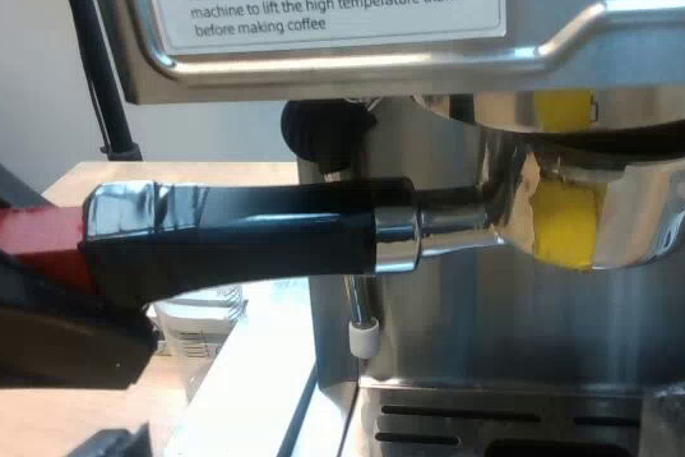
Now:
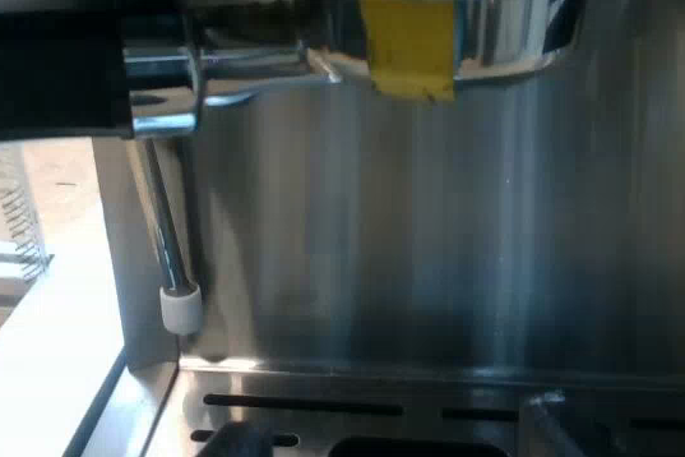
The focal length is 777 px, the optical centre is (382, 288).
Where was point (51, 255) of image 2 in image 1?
[246, 300]
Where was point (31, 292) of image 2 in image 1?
[234, 331]
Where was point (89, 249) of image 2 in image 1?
[274, 294]
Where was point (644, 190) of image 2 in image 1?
out of view
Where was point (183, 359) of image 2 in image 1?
[361, 378]
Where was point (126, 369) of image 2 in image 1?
[317, 386]
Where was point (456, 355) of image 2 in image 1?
[582, 374]
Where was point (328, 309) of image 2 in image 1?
[477, 337]
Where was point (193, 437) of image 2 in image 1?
[377, 437]
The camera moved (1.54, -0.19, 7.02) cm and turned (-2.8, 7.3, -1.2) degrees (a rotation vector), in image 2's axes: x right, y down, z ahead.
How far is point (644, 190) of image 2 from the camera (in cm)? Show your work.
Same point in image 1: out of view, so can't triangulate
Estimated depth ≈ 22.8 cm
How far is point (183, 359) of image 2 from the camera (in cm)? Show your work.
Same point in image 1: (361, 378)
Lens distortion: small
Corrected for the turn = (361, 378) rotated by (2.8, -7.3, 1.2) degrees = (260, 339)
Shift in x = 260 - 183 = 77 px
Pixels from centre = 260 - 382 = -122 px
Depth = (focal length · move right - pixels from centre · move ahead) / shift = (777 · 1.54 - (-122) · 7.02) / 77 = (1196.58 - (-856.44)) / 77 = 2053.02 / 77 = 26.7 cm
